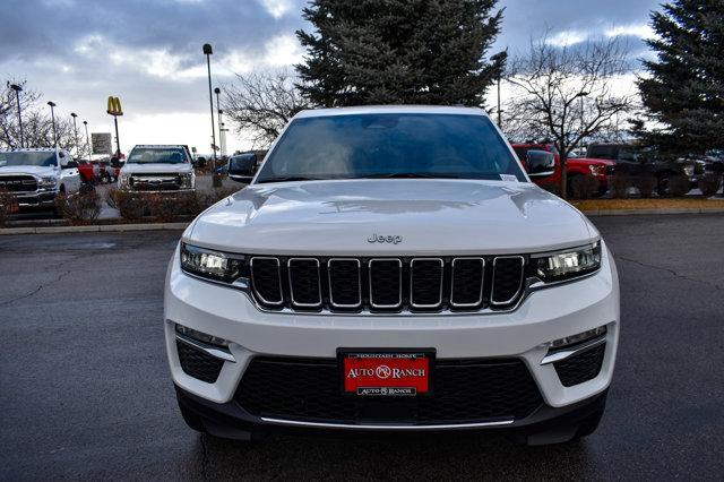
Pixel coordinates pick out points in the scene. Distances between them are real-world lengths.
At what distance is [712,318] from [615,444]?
2888mm

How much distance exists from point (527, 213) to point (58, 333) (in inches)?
166

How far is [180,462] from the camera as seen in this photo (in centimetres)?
272

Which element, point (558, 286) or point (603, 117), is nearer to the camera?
point (558, 286)

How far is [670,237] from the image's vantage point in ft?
34.5

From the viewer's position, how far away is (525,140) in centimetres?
2083

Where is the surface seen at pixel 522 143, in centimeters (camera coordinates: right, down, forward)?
(582, -356, 2062)

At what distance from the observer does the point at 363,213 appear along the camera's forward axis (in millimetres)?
2410

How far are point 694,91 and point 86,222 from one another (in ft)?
64.0

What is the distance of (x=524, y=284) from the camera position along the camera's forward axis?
2.24 m

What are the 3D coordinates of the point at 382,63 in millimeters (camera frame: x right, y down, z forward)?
(590, -4990, 16000)

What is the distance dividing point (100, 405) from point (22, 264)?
6.28 metres

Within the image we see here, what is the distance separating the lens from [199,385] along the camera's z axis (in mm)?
2363

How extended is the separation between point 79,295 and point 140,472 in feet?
13.9

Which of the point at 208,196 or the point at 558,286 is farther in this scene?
the point at 208,196

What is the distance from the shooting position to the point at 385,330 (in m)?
2.11

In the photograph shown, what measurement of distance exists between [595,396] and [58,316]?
4.97 meters

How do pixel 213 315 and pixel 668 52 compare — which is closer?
pixel 213 315

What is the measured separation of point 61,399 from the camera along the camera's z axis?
137 inches

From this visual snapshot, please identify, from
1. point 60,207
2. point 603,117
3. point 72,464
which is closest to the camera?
point 72,464

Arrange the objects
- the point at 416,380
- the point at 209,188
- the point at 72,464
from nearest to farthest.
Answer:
the point at 416,380
the point at 72,464
the point at 209,188

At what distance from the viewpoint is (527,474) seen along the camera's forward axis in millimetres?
2545

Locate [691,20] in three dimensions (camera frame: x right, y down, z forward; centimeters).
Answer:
(1173, -783, 2019)
